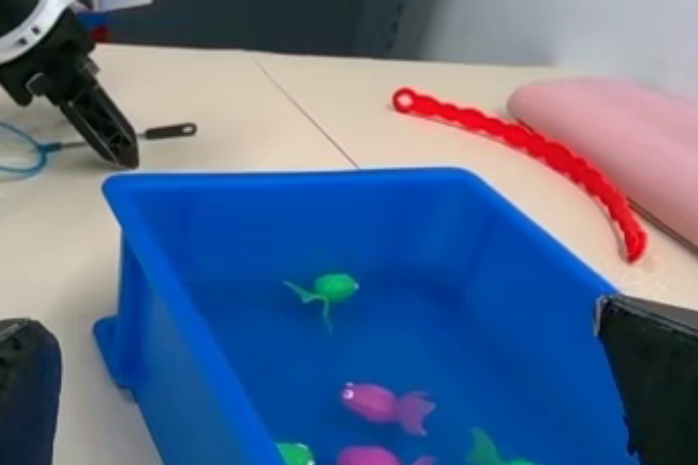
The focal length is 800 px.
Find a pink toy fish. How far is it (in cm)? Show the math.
Pixel: (370, 402)
Endpoints: (344, 390), (426, 416)
Size in the image = sqrt((426 - 344)^2 + (416 - 390)^2) = 86 px
Physical size ≈ 3.8 cm
Distance from the camera = focal length * physical size / size in the image = 800 * 3.8 / 86 = 35.3 cm
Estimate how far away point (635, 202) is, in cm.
65.6
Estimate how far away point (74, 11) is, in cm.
47.0
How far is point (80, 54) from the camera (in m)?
0.467
